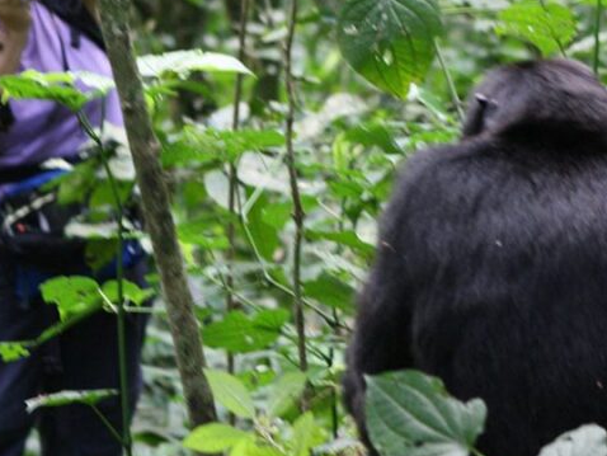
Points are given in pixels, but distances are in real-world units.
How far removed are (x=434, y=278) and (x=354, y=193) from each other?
1437 millimetres

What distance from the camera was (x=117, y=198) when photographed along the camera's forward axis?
5.80 metres

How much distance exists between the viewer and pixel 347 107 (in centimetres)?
845

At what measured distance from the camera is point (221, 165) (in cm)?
706

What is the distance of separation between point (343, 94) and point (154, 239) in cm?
348

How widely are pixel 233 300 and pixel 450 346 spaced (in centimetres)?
356

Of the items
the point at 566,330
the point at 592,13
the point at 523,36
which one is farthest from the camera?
the point at 592,13

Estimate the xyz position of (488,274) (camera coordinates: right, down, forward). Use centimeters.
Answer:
(34, 9, 544)

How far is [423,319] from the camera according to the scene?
5.66 metres

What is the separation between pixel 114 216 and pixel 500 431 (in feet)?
9.73

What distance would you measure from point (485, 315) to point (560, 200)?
0.26 metres

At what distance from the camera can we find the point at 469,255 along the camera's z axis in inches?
217

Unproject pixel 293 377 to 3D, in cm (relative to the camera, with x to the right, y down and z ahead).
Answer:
(-2, 28, 555)

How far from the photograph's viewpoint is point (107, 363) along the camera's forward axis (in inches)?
377

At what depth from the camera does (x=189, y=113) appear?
47.3 ft

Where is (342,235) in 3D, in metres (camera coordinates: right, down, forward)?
(0.09, 0.02, 6.70)

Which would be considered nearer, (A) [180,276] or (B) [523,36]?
(A) [180,276]

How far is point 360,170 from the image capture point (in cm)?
779

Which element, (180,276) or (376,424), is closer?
(376,424)

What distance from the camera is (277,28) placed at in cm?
1164

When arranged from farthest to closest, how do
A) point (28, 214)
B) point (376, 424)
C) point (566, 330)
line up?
point (28, 214)
point (566, 330)
point (376, 424)

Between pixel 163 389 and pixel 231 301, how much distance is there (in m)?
2.69

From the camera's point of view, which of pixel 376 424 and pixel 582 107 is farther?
pixel 582 107
